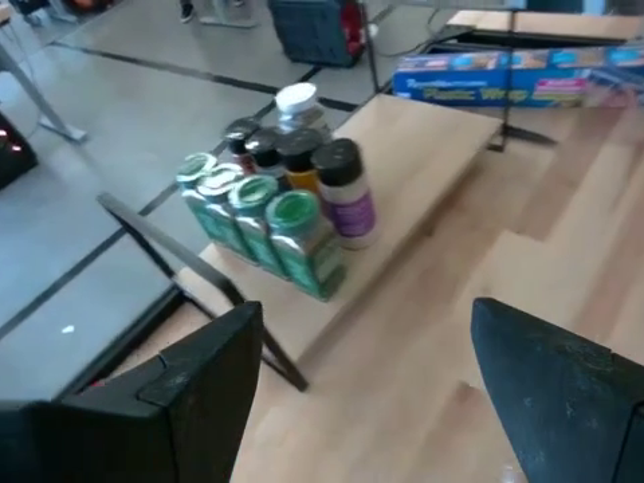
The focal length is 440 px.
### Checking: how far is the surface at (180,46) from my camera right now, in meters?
Roughly 3.565 m from the viewpoint.

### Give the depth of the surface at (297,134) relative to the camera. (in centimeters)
Somewhere near 43.3 cm.

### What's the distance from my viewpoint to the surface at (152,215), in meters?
It's roughly 2.109 m from the lens.

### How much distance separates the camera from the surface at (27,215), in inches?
Looks like 96.3 in.

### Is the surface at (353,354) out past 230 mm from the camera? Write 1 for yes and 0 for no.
1

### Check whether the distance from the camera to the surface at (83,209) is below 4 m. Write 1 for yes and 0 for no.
1

